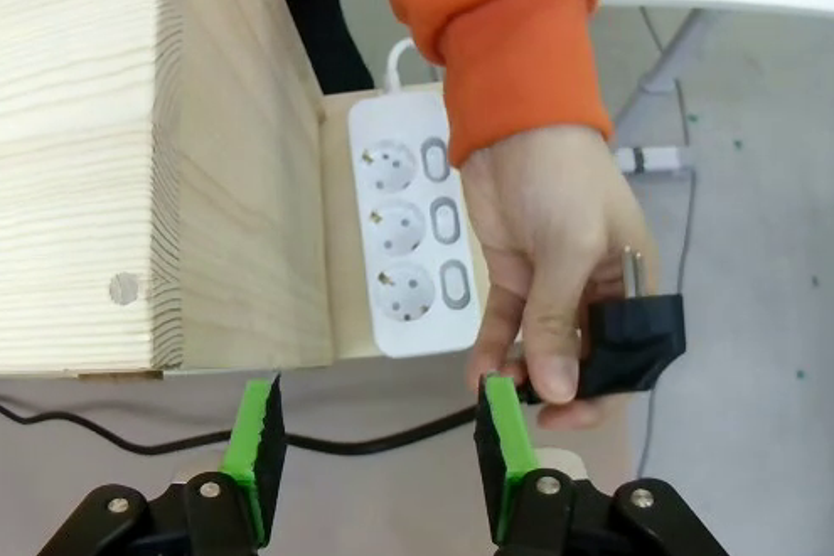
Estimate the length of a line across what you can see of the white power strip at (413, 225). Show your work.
True size ≈ 17.8 cm
Edges: (397, 93), (430, 352)
Size in pixels = √((430 - 397)² + (352 - 93)²) = 261 px
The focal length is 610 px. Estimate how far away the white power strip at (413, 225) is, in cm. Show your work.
Distance from the camera = focal length × true size / size in pixels = 610 × 17.8 / 261 = 41.6 cm
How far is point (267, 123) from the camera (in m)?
0.272
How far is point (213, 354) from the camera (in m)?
0.176
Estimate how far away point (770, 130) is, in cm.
136.6
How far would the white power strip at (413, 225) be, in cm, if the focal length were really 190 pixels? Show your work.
Distance from the camera = focal length × true size / size in pixels = 190 × 17.8 / 261 = 13.0 cm
